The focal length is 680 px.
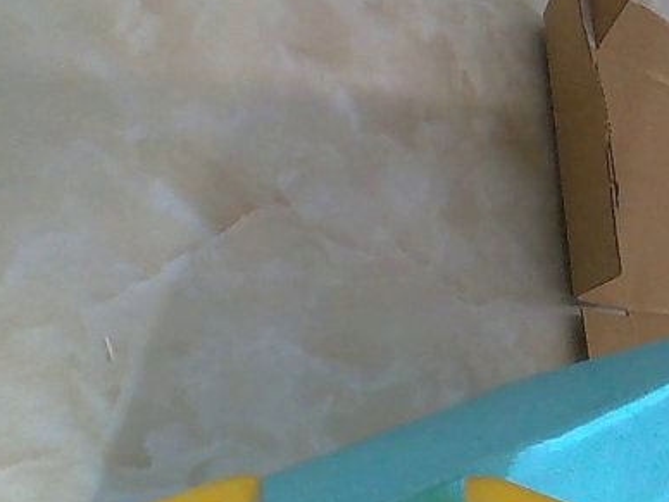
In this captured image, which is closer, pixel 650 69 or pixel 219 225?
pixel 219 225

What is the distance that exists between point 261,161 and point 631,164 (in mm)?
241

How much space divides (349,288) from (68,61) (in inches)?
4.68

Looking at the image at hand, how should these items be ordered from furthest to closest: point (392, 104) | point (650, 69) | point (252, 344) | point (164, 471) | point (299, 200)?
point (650, 69) > point (392, 104) > point (299, 200) > point (252, 344) > point (164, 471)

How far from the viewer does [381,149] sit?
10.76 inches

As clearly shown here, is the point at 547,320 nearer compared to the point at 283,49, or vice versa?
the point at 283,49

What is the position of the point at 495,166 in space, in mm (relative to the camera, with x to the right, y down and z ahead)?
(74, -39, 312)

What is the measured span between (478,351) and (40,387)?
17.0cm

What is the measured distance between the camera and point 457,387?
26.9cm

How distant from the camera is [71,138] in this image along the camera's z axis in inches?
7.98

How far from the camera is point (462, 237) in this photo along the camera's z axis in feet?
0.950

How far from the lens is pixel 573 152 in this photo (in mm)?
311

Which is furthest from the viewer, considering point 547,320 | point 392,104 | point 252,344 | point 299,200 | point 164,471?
point 547,320

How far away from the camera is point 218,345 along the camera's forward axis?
0.215 meters

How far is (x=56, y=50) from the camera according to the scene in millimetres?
206

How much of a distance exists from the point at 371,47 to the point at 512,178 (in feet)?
0.302

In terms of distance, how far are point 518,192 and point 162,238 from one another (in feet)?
0.578

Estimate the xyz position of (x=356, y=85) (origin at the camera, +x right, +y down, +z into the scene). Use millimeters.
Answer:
(9, -66, 273)

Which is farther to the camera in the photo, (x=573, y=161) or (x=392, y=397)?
(x=573, y=161)

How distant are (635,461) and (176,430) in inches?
5.17

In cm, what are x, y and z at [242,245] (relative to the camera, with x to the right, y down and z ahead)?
(-3.1, -0.2, 22.8)

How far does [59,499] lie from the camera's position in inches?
7.07

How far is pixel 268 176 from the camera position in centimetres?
23.9
